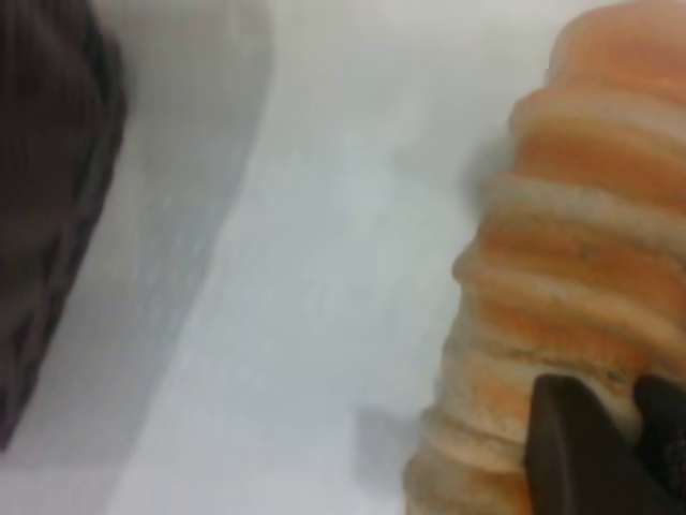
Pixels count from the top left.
What's nearer the camera in this picture, the point at (190,201) or the point at (460,374)? Answer in a sentence.
Answer:
The nearer one is the point at (460,374).
Depth-wise, the point at (619,261) or the point at (293,267): which comes first? Answer in a sentence.
Answer:
That's the point at (619,261).
Report the point-to-point distance between the bread located at (579,246) and the point at (190,201). Give it in m. Tell me briefly.
Answer:
Roughly 0.110 m in a straight line.
What's the camera depth reading for the point at (431,278) (m)? Tell me briefly.
Answer:
Close to 0.176 m.
What is the distance between the camera and the point at (632,388) (m)? Tell me briefly.
Answer:
Somewhere near 0.114 m.
Estimate, in the real 3D scene, the distance from the point at (632,388) to the point at (293,267). Give it in m. Tell me briefly.
Answer:
0.095 m or so.
If you measured from the camera, would the point at (207,267) or the bread located at (579,246) be closer? Answer in a sentence.
Answer:
That would be the bread located at (579,246).
I'd like to know the distance between the point at (431,278) and the point at (207,267). Give it in m. Tell me briefly.
Answer:
Somewhere around 0.063 m.
